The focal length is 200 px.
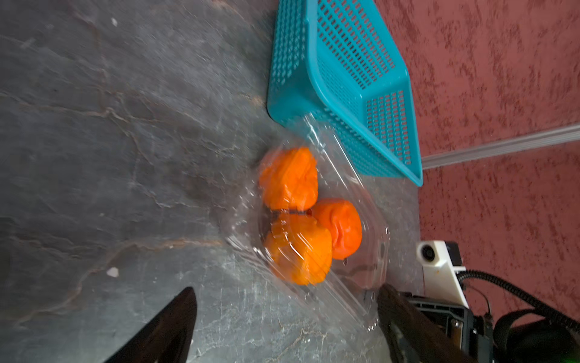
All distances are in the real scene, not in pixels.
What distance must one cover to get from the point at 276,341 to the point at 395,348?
18.5 centimetres

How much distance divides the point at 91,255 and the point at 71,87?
0.357 feet

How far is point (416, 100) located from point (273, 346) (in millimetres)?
712

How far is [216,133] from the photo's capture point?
0.215m

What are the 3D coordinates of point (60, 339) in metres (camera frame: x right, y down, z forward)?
(-0.135, 0.088, 0.120)

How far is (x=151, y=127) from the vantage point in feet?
0.565

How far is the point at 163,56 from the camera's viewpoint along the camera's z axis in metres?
0.188

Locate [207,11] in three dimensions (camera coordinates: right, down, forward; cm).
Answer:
(-9.2, -17.8, 23.0)

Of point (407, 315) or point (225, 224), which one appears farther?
point (225, 224)

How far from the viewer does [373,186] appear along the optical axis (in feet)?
1.594

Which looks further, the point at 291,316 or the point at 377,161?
the point at 377,161

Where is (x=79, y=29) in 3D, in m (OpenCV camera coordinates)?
(-0.153, -0.103, 0.149)

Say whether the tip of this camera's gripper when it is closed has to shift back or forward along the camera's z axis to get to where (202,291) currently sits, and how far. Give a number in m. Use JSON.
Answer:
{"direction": "forward", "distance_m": 0.085}

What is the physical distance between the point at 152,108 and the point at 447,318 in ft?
1.187

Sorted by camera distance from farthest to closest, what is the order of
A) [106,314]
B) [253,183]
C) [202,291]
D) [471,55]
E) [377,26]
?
1. [471,55]
2. [377,26]
3. [253,183]
4. [202,291]
5. [106,314]

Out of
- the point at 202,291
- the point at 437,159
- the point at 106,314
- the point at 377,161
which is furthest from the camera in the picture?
the point at 437,159

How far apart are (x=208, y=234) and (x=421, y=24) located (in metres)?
0.610

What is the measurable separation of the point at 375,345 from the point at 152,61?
0.515 metres

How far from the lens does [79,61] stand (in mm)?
146

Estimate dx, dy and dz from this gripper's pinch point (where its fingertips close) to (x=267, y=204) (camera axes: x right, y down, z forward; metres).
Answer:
(-0.022, -0.026, 0.119)

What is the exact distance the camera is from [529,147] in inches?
25.83

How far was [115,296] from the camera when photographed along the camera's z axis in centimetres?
14.0

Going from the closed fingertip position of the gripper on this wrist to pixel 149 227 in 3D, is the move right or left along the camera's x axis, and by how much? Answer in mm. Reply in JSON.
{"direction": "left", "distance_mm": 109}

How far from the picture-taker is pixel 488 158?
0.721 meters

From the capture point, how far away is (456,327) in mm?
220

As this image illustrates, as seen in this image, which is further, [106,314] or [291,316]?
[291,316]

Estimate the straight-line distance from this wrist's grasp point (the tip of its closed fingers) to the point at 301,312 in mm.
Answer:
196
